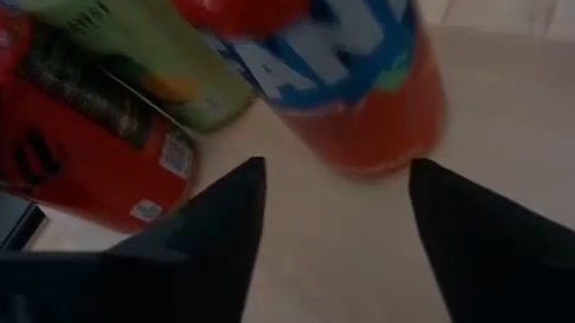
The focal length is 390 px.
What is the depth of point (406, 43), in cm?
11.6
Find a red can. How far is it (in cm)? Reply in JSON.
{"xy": [33, 125], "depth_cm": 14.0}
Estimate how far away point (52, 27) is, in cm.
15.6
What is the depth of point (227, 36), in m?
0.099
